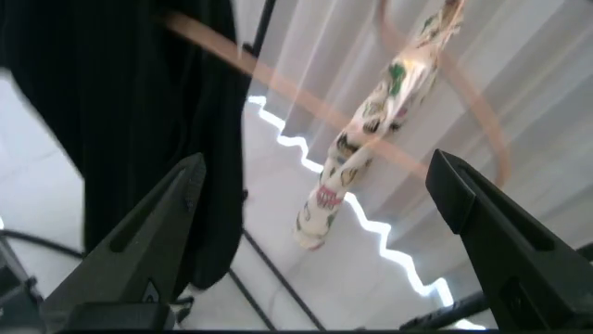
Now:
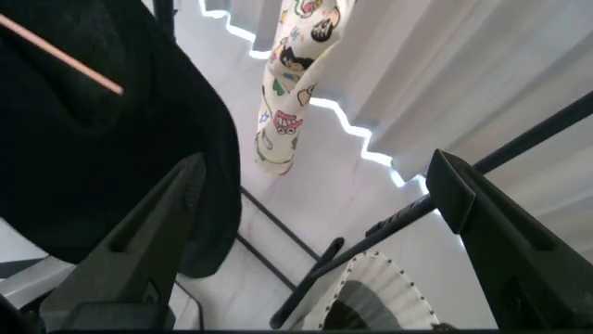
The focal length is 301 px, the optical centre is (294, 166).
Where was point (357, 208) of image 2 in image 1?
[382, 299]
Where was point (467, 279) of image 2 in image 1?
out of view
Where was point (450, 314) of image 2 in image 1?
out of view
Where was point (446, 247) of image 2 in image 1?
out of view
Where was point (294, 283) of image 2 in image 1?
out of view
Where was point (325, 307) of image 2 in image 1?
out of view
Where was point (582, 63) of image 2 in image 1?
out of view
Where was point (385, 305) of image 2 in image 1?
out of view
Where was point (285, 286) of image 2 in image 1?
out of view
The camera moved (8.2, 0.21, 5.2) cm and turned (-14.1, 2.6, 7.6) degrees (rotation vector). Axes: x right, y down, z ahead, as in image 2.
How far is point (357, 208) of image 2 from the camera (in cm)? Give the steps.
Same point in image 1: (382, 299)
Lens distortion: small
Without the rotation = (382, 299) rotated by (14.1, -2.6, -7.6) degrees = (373, 206)
Disparity in x = 373 - 357 = 16 px
Pixels from centre = 373 - 294 = 79 px
Depth = (focal length * move right - pixels from centre * move ahead) / disparity = (301 * 8.2 - 79 * 5.2) / 16 = (2468.2 - 410.8) / 16 = 2057.4 / 16 = 128.6 cm
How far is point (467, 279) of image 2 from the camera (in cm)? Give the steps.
Same point in image 1: out of view, so can't triangulate
Depth by eye ~ 127.1 cm
